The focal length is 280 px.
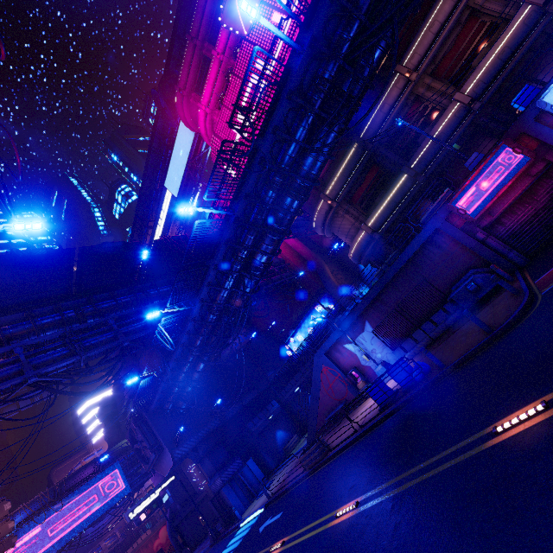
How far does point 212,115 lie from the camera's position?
3106 cm

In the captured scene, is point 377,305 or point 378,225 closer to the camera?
point 377,305

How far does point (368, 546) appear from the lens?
650 cm

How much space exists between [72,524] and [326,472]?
3811cm

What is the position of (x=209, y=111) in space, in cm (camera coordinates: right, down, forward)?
(-746, -1843, 3080)

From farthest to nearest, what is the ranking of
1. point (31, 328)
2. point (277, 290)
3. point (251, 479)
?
point (277, 290)
point (251, 479)
point (31, 328)

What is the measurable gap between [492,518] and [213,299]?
17.1 m

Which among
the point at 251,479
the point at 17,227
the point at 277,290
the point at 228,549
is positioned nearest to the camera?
the point at 17,227

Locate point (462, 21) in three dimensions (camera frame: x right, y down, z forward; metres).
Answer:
(11.93, -16.36, 17.72)

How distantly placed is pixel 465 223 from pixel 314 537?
15.6 m

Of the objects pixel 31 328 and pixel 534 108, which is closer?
pixel 534 108

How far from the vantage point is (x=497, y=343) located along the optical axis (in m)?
9.40

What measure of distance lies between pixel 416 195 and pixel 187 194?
3863cm

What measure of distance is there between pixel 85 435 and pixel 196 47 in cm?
7660

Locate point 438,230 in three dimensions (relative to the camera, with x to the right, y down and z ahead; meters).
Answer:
(9.19, -2.62, 15.68)

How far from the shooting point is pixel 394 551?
18.6 feet

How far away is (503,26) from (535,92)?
7810mm

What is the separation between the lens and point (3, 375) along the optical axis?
48.6 ft

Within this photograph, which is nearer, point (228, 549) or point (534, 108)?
point (534, 108)

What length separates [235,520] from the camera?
2475 centimetres

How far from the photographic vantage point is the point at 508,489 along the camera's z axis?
4.61 meters

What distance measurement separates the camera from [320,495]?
12.1 m

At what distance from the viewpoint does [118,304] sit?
21.1m
